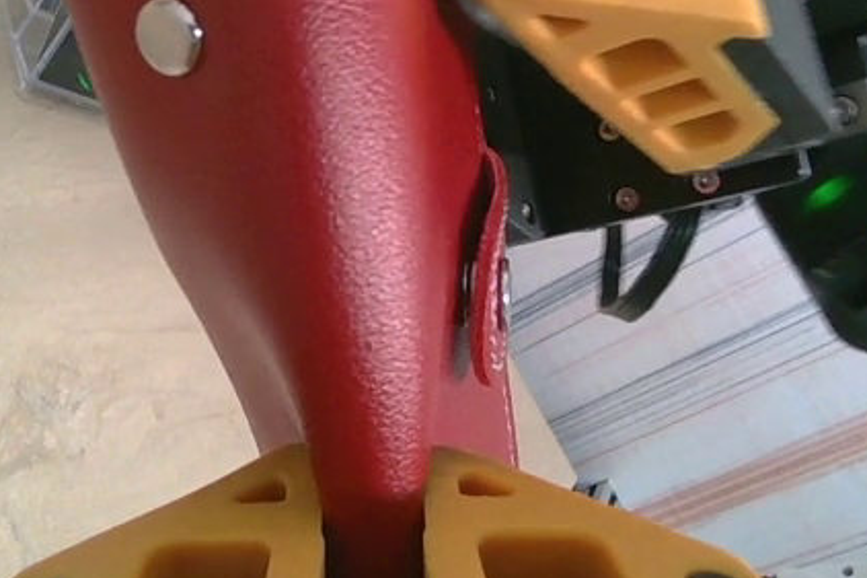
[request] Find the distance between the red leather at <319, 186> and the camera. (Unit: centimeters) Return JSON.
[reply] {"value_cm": 7.2}
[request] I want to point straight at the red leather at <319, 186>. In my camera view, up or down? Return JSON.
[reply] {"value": "up"}
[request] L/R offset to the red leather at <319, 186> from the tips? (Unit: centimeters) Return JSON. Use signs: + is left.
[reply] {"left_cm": 0.5}
